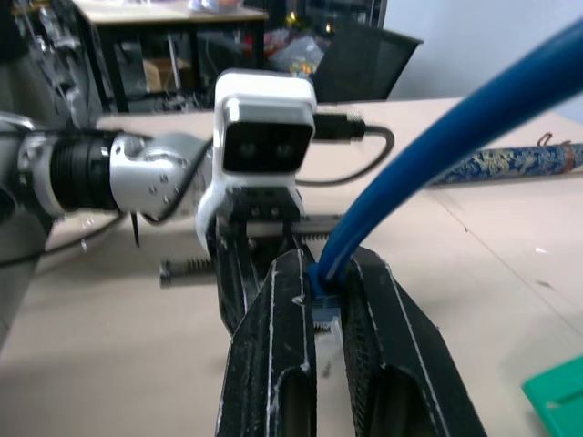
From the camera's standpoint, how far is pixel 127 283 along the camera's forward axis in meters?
0.272

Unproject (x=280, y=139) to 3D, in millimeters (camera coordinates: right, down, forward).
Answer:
(-3, -37, 171)

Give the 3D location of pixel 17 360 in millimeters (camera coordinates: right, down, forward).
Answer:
(-168, 90, 223)

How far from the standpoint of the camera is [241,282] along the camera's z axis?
0.502ft

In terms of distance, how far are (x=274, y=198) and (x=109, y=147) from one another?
133mm

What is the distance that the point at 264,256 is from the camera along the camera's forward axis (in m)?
0.188

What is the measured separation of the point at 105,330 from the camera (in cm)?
24.2

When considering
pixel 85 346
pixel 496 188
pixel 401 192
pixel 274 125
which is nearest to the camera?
pixel 401 192

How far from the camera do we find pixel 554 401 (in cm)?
17.6

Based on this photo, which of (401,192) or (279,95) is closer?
(401,192)

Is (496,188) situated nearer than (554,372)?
No

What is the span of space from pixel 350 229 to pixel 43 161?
249 millimetres

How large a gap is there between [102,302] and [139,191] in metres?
0.086

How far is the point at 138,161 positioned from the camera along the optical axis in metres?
0.245

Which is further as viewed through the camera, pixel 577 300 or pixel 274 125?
pixel 577 300

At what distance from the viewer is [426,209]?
0.375m

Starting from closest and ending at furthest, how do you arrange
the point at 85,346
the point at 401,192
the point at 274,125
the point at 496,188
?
the point at 401,192, the point at 274,125, the point at 85,346, the point at 496,188

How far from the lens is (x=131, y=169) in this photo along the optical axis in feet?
0.797

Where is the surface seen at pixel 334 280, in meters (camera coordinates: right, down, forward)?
(0.011, 0.014, 0.078)

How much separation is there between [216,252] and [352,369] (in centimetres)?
12.5

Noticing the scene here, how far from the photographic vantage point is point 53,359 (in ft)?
0.736

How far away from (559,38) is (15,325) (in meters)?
0.311

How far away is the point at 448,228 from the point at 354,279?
31.0cm
